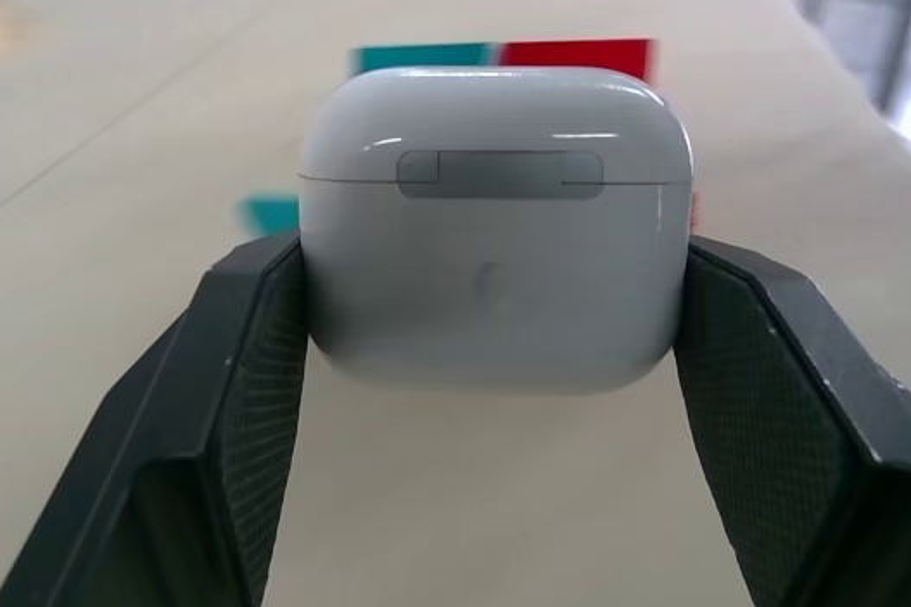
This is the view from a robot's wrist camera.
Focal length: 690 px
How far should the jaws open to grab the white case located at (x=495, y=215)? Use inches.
2.0
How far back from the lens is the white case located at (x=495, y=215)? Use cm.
8.6
